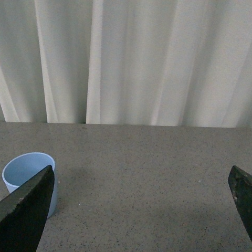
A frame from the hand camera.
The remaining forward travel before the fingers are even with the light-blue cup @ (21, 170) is 0.201 meters.
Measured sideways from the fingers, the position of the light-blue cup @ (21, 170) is 0.180 meters left.
